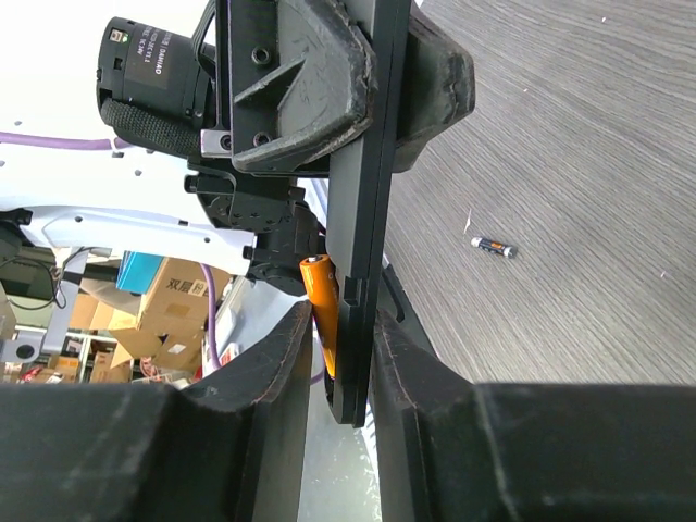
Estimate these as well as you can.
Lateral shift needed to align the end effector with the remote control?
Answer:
0.007 meters right.
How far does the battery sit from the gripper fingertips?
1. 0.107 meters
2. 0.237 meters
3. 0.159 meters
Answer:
2
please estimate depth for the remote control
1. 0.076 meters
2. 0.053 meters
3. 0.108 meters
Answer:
3
